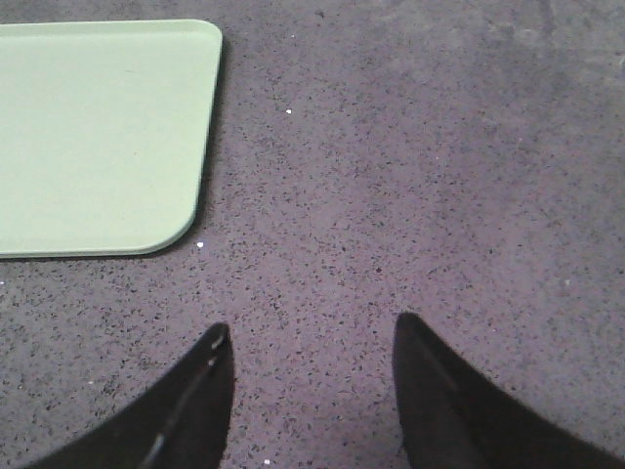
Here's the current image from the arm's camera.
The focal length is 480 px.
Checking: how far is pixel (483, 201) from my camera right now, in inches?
approx. 13.2 inches
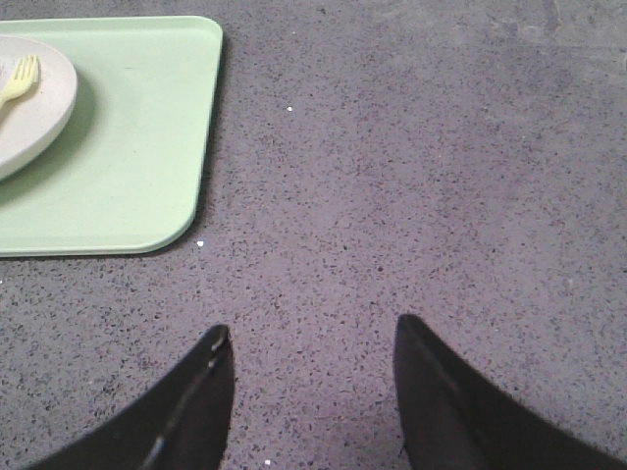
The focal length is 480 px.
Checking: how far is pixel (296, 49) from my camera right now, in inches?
approx. 17.5 inches
